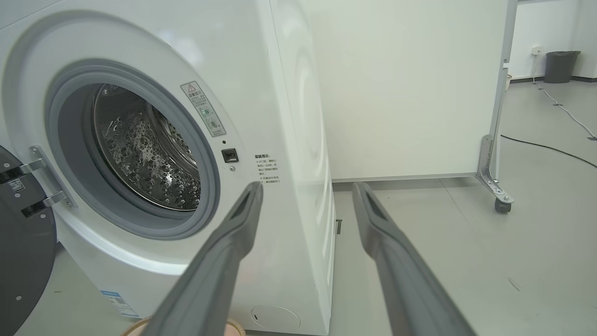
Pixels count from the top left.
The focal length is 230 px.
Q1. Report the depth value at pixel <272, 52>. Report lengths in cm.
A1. 28.2 cm

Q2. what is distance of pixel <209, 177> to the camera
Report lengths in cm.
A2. 38.2 cm

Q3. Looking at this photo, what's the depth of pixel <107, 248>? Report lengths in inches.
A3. 20.3 in

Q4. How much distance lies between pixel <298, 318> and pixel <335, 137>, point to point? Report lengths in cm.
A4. 69.4 cm

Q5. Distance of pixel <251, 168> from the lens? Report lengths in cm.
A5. 34.1 cm

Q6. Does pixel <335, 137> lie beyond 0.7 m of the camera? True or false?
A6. true

